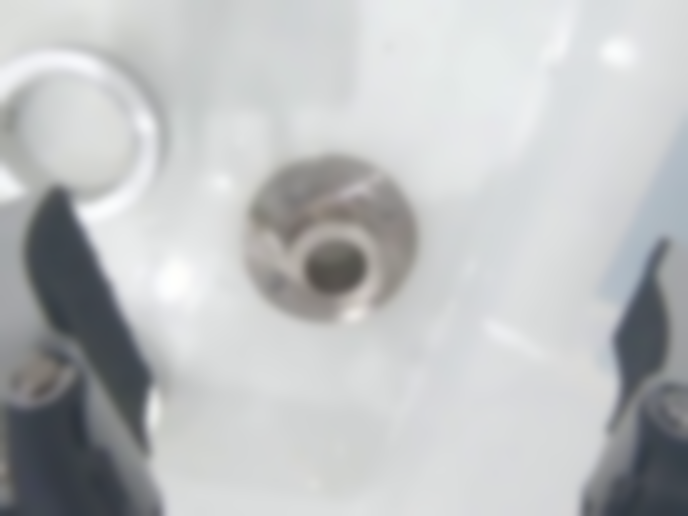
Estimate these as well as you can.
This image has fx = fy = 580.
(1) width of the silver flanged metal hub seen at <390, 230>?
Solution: 5.7 cm
